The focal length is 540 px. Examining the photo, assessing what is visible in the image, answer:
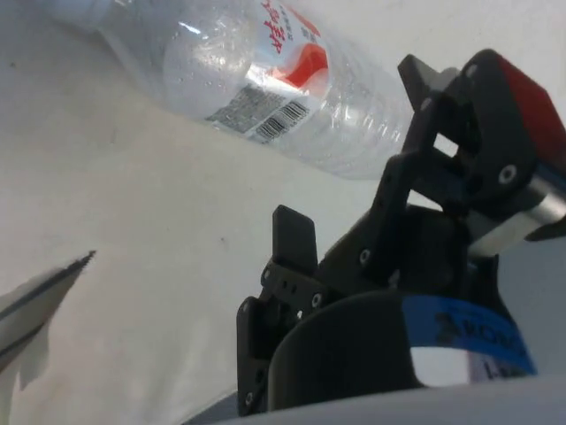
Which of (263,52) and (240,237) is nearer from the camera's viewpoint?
(263,52)

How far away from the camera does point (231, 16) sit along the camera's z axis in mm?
218

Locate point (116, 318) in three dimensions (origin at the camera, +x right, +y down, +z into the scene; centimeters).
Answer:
(-14.3, 8.1, 45.8)

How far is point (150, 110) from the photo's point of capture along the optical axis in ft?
0.983

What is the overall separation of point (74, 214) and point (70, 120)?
0.250ft

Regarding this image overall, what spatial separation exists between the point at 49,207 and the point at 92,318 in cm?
14.7

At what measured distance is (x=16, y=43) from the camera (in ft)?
0.786

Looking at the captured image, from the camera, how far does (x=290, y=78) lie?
0.784ft

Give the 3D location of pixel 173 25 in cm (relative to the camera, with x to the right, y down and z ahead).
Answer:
(-4.3, -7.6, 21.0)

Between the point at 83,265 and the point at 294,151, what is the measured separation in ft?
0.616

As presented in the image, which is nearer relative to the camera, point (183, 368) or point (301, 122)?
point (301, 122)

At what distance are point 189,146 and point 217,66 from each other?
0.388 ft

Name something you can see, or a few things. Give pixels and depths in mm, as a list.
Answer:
- bottle (266,80): 233 mm

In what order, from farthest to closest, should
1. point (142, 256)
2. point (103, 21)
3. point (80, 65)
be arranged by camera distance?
1. point (142, 256)
2. point (80, 65)
3. point (103, 21)

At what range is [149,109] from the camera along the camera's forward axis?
29.8 centimetres

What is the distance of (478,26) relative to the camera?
0.360 m

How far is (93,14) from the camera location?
0.199 metres

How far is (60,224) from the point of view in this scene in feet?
1.117
